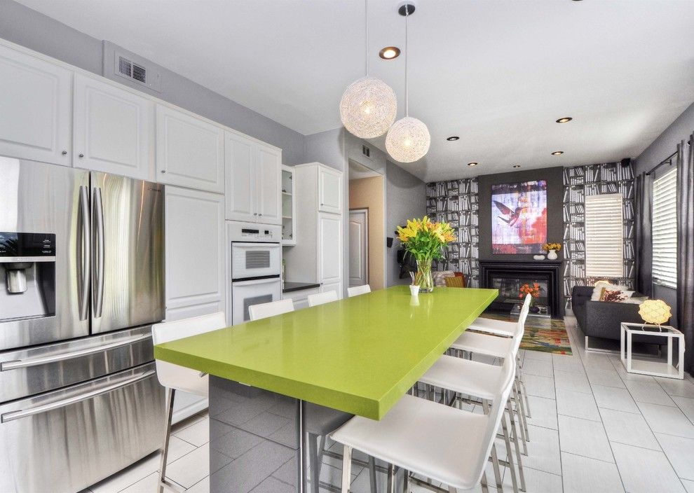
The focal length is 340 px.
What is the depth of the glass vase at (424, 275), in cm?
278.5
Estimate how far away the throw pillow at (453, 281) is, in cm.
650.8
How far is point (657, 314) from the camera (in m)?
3.37
